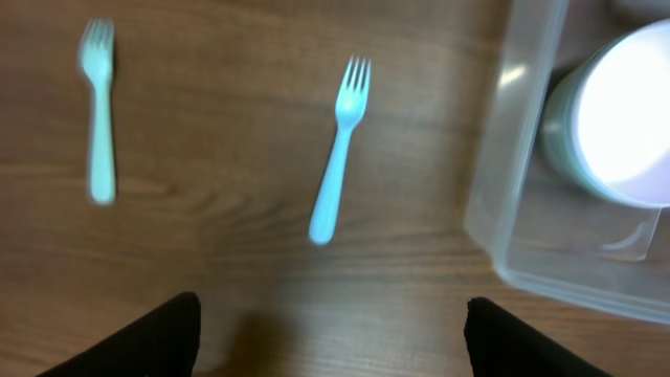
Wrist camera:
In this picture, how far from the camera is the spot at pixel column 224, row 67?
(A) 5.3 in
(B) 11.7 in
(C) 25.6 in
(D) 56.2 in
B
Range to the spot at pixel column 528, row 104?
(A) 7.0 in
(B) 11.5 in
B
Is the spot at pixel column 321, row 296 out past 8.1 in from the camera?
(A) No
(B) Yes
B
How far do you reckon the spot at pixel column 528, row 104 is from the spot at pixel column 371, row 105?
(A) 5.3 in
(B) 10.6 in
A
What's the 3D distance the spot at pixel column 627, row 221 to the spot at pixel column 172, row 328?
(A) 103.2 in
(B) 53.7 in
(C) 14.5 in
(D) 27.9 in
C
